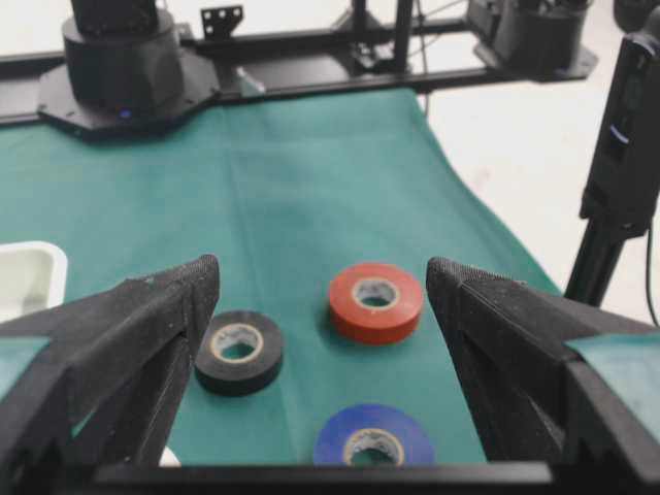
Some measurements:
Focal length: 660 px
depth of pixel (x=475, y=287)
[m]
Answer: 0.138 metres
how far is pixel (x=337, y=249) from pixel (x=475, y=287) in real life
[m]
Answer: 0.446 metres
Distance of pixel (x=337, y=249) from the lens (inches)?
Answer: 23.0 inches
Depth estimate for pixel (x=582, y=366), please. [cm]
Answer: 9.5 centimetres
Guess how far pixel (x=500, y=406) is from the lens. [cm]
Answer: 13.2 centimetres
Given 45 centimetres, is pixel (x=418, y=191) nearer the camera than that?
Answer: no
